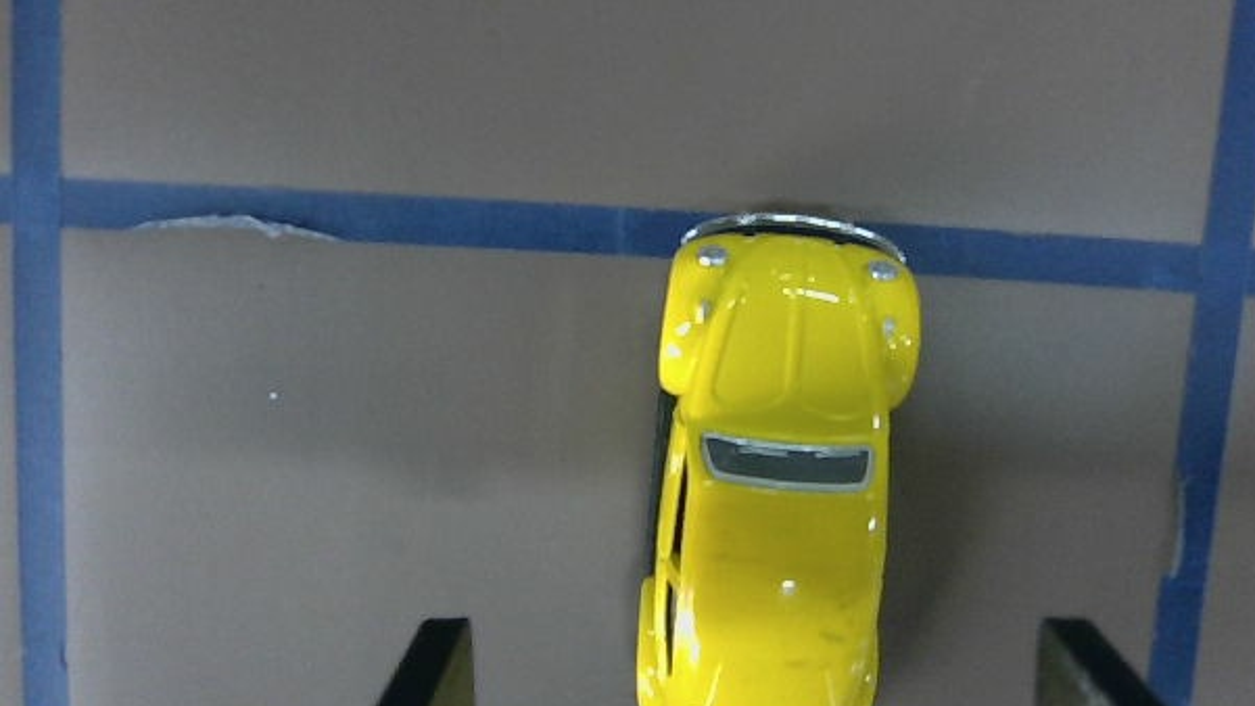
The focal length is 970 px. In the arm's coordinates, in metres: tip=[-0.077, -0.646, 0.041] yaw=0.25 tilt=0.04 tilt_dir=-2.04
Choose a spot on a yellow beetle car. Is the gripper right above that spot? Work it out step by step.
Yellow beetle car: at (775, 506)
Spot straight below the gripper: (746, 620)
Error right in the image ~ 0.005 m
Error up in the image ~ 0.019 m
Image right, in the arm's axes = (cos(yaw), sin(yaw)) = (cos(0.25), sin(0.25)) = (0.969, 0.247)
Image up, in the arm's axes = (-sin(yaw), cos(yaw)) = (-0.247, 0.969)
Move = error right * image right + error up * image up = 0.005 * (0.969, 0.247) + 0.019 * (-0.247, 0.969) = (0.000, 0.020) m
New position = tip + move = (-0.077, -0.646) + (0.000, 0.020) = (-0.077, -0.626) m
Distance to move = sqrt(0.000**2 + 0.020**2) = 0.02000 m
Lined up (within 0.02 m)? 0.02000 >= 0.02, so no
